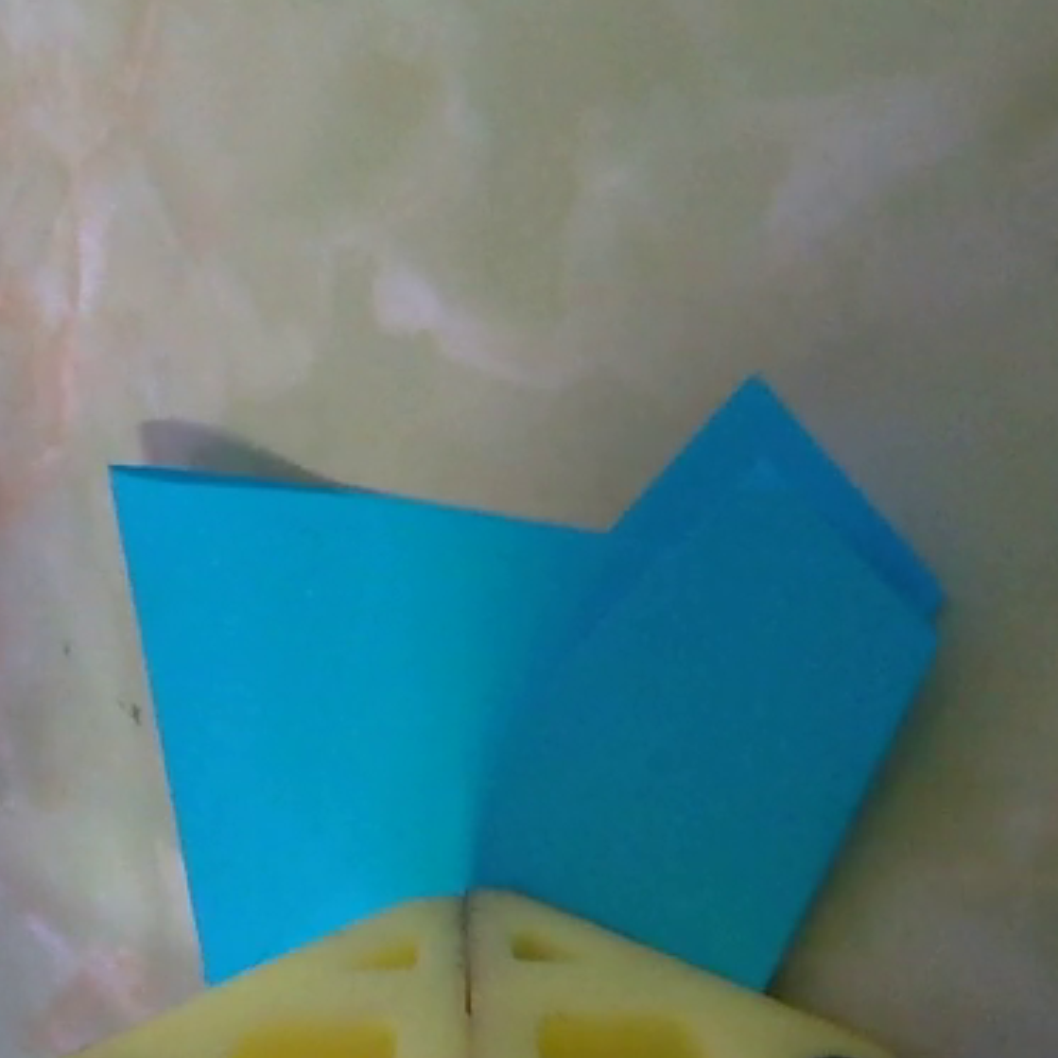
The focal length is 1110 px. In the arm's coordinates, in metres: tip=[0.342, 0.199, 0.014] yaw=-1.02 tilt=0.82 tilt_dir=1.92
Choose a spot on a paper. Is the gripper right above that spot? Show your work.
Paper: pixel (353, 682)
Spot straight below the gripper: (491, 928)
Offset right in the image ≈ -0.012 m
Offset up in the image ≈ 0.021 m
Image right, in the arm's axes = (cos(yaw), sin(yaw)) = (cos(-1.02), sin(-1.02)) = (0.523, -0.852)
Image up, in the arm's axes = (-sin(yaw), cos(yaw)) = (0.852, 0.523)
Move = offset right · image right + offset up · image up = -0.012 · (0.523, -0.852) + 0.021 · (0.852, 0.523) = (0.012, 0.021) m
Target = tip + move = (0.342, 0.199) + (0.012, 0.021) = (0.354, 0.220) m
Length of the move = √(0.012² + 0.021²) = 0.024 m
Lined up (within 0.02 m)? 0.024 ≥ 0.02, so no
